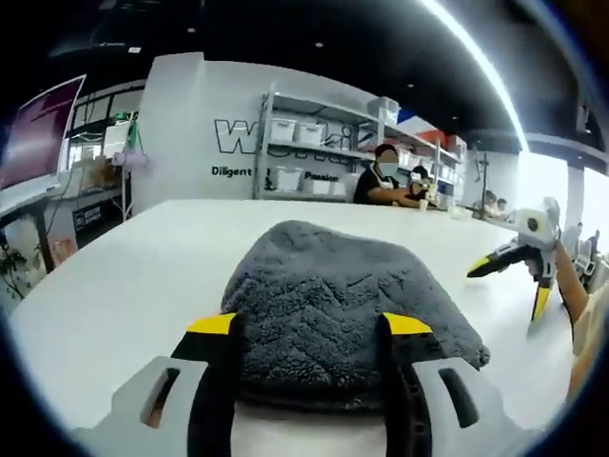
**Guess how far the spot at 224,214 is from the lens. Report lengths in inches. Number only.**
23.9

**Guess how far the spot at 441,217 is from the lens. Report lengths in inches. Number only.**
42.4

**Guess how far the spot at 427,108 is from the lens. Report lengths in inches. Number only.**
117.3

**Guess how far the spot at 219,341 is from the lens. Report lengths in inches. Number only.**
2.9

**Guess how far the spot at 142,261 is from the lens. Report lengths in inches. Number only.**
9.1

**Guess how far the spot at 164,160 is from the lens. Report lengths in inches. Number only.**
76.4

